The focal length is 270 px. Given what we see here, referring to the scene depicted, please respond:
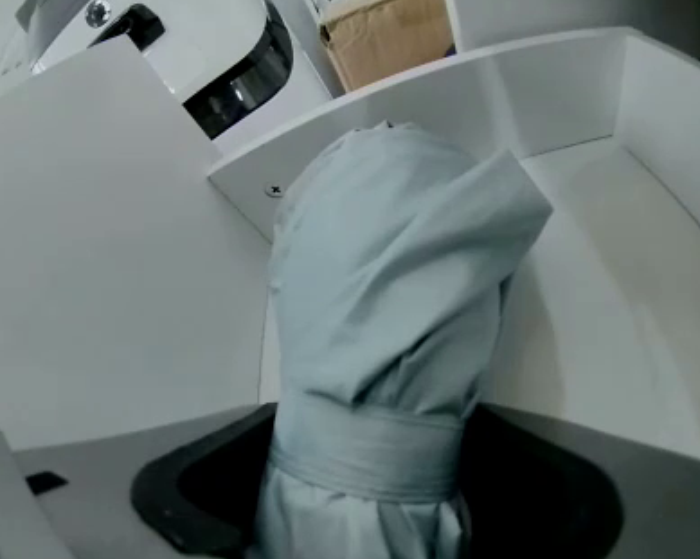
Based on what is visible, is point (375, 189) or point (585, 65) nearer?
point (375, 189)

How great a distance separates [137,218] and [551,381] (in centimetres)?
20.9

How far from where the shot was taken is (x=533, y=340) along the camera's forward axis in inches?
4.37

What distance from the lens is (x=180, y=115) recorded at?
152 millimetres

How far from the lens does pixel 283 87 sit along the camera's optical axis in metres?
0.483

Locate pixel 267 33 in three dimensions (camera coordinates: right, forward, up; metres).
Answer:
(-0.177, 0.420, 0.490)

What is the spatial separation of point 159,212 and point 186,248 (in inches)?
0.95

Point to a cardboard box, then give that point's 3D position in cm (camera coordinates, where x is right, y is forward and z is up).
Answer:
(382, 35), at (2.5, 18.9, 21.8)

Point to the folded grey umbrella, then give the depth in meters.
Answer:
(382, 268), 0.064 meters

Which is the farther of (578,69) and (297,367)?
(578,69)

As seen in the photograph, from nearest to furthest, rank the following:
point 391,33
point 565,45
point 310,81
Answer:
point 565,45 → point 391,33 → point 310,81

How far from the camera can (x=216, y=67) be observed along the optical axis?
0.407 m

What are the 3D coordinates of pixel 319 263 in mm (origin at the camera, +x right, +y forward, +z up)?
(-9, 75, 4)

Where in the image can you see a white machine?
[184,22]

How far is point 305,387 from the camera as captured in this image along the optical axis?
0.067 metres

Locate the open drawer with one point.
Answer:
[661, 248]

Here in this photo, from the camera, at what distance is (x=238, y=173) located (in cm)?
16.5

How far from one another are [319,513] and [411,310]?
5.6 cm

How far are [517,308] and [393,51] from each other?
0.243 m

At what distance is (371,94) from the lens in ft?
0.428

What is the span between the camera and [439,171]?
0.243 feet
